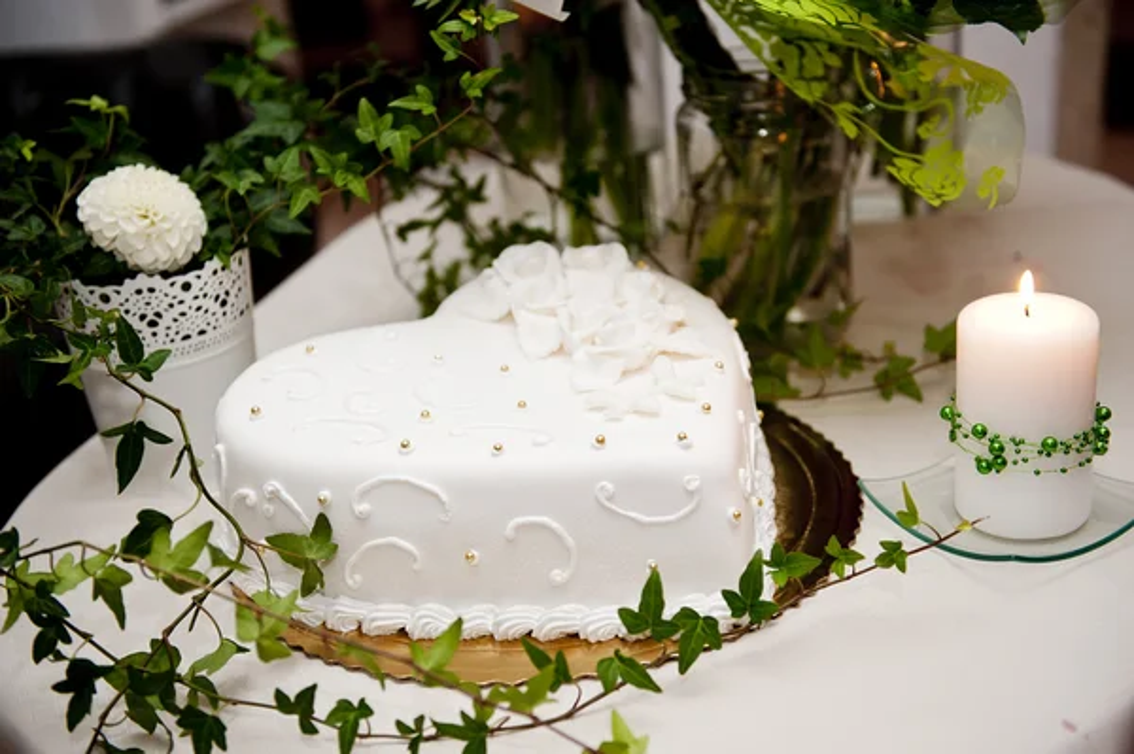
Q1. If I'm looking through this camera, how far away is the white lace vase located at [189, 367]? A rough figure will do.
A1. roughly 1114 mm

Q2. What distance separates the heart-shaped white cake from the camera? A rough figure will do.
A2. roughly 974 mm

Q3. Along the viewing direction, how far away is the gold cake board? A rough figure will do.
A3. roughly 1054 mm

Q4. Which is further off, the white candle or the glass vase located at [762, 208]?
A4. the glass vase

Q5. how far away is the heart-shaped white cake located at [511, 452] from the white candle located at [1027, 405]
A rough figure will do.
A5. roughly 240 mm

